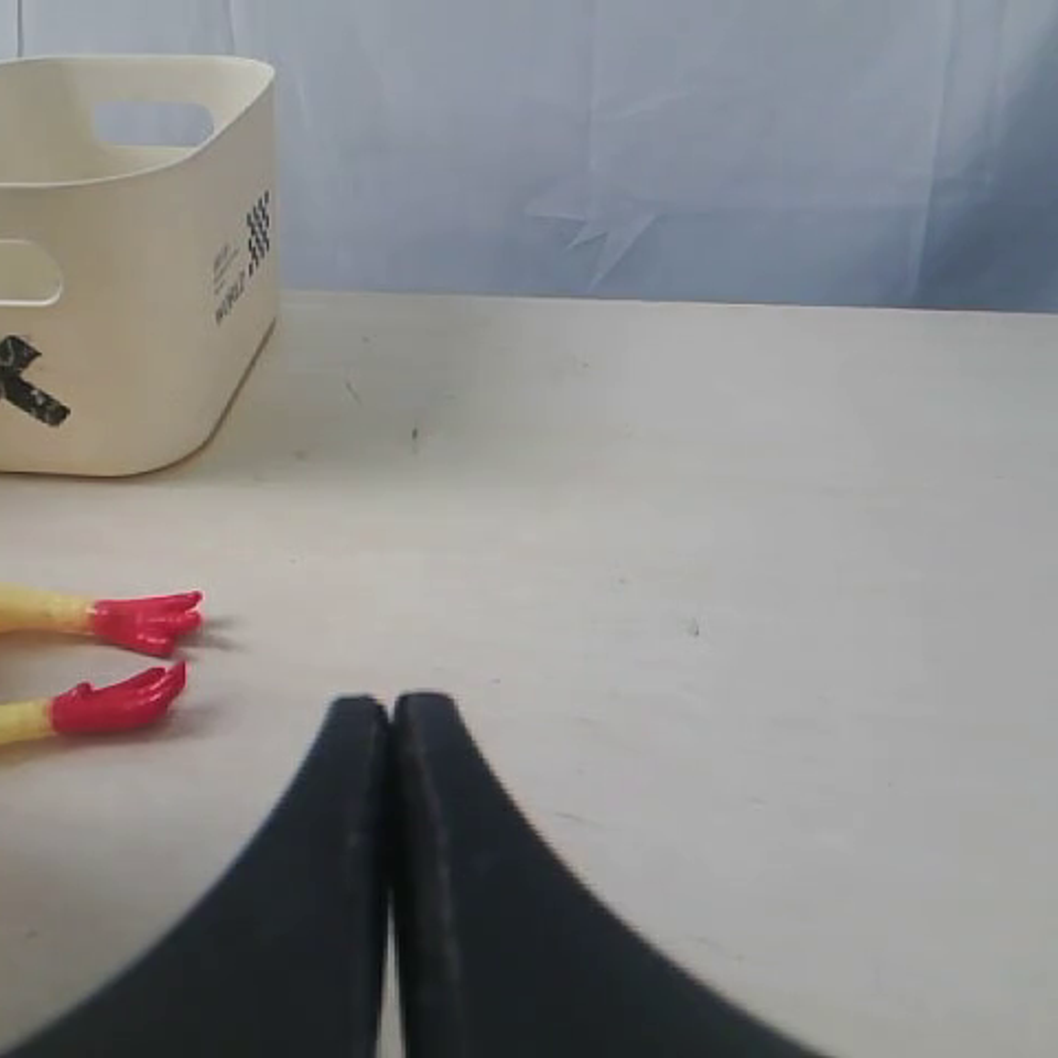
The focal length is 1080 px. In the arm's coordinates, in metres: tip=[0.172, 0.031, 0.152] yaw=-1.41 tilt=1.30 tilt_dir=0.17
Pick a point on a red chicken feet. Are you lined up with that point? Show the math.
Red chicken feet: pixel (133, 704)
Spot straight below the gripper: below the image
Error right in the image ≈ -0.086 m
Error up in the image ≈ 0.174 m
Image right, in the arm's axes = (cos(yaw), sin(yaw)) = (cos(-1.41), sin(-1.41)) = (0.160, -0.987)
Image up, in the arm's axes = (-sin(yaw), cos(yaw)) = (0.987, 0.160)
Move = error right × image right + error up × image up = -0.086 × (0.160, -0.987) + 0.174 × (0.987, 0.160) = (0.158, 0.113) m
Target = tip + move = (0.172, 0.031) + (0.158, 0.113) = (0.330, 0.144) m
Length of the move = √(0.158² + 0.113²) = 0.194 m
Lined up (within 0.02 m)? 0.194 ≥ 0.02, so no
